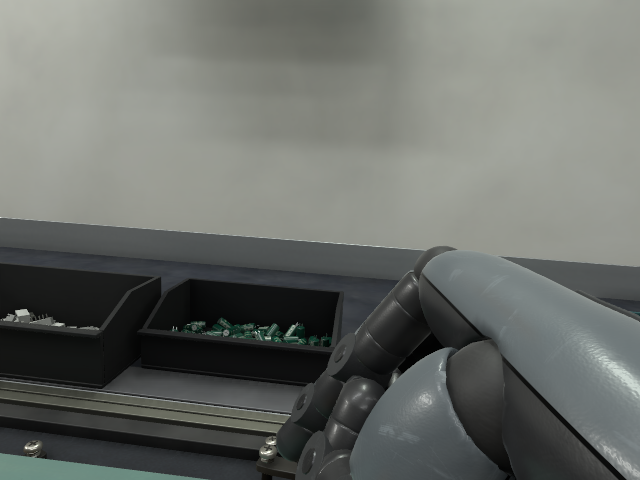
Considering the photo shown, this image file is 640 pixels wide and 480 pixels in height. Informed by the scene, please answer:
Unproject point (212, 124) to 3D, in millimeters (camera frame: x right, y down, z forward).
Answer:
(-165, -177, 653)

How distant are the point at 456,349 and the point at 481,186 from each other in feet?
1.887

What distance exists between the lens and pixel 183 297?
1.118 feet

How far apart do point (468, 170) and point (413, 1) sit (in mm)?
247

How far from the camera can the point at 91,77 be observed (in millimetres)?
663

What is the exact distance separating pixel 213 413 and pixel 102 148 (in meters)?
0.575

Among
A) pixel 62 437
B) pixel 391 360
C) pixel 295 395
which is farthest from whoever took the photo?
pixel 295 395

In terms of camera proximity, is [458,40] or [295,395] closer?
[295,395]

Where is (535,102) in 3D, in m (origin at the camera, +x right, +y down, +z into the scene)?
(0.301, -0.192, 0.595)

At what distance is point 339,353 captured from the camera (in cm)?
15.3

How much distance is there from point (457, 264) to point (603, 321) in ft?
0.142

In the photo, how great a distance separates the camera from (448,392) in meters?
0.081

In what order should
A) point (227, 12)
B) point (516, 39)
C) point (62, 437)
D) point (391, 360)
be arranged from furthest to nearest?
point (227, 12), point (516, 39), point (62, 437), point (391, 360)

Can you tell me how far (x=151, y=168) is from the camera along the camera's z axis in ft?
2.216

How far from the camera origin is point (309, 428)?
0.506 ft

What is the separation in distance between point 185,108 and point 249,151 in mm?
118

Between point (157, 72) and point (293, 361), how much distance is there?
55.3 cm

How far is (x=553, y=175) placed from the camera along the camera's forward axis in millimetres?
608

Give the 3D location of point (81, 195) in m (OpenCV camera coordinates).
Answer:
(-0.390, -0.073, 0.697)

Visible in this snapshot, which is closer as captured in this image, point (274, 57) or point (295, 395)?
point (295, 395)

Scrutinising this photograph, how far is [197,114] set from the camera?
65.3 centimetres

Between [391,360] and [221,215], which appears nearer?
[391,360]

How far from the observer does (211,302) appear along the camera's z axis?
352 millimetres
